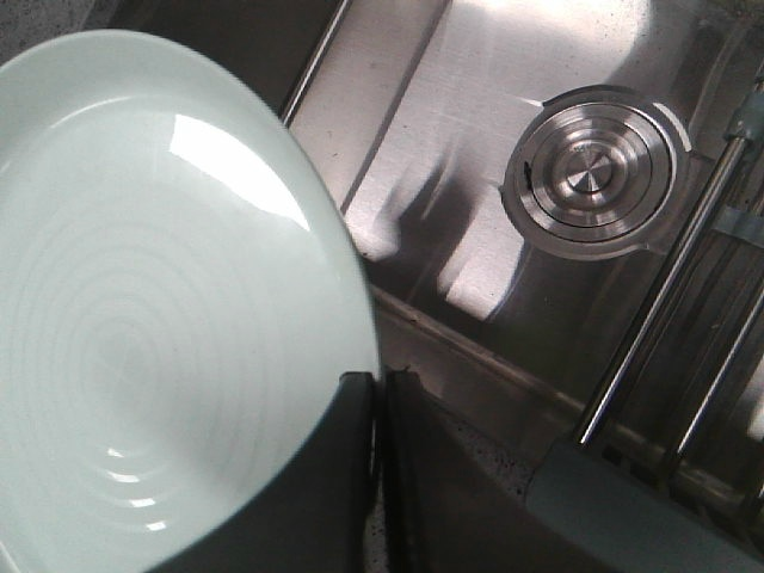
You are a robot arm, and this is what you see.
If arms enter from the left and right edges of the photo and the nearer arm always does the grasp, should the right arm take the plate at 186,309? no
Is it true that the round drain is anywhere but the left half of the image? yes
